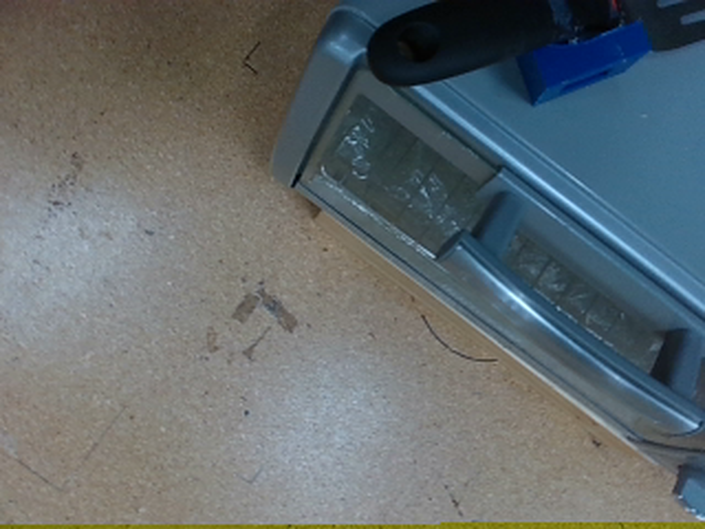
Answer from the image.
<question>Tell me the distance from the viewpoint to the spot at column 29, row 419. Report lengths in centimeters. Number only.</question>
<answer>48.0</answer>
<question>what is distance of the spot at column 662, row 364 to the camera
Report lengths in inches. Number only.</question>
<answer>11.8</answer>
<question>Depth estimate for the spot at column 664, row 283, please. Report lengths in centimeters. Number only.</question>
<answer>30.0</answer>
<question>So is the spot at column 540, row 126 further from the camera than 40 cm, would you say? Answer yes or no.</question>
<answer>No</answer>
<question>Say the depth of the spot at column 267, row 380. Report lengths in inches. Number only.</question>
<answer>20.0</answer>
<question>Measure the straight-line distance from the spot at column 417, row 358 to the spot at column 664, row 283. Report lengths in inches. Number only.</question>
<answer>10.0</answer>
